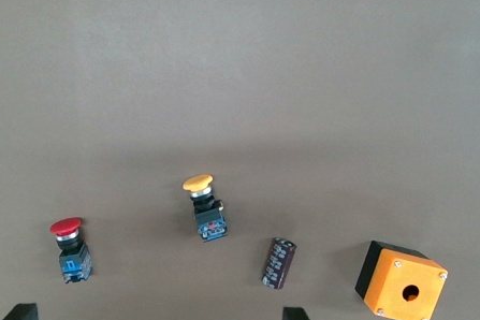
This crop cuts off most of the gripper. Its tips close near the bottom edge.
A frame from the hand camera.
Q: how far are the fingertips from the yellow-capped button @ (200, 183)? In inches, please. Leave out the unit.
14.1
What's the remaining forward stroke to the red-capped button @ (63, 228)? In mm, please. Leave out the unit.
360
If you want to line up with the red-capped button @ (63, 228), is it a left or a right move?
left
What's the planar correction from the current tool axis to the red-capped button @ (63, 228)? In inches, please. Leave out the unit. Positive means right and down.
(-5.8, 2.4)
